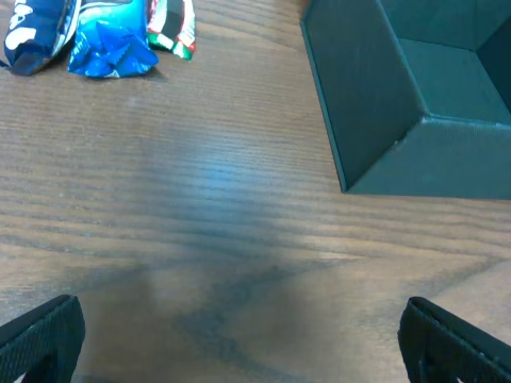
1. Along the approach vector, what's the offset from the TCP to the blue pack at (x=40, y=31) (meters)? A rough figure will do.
around 0.15 meters
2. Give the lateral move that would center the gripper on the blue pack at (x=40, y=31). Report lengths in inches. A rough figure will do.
left 5 inches
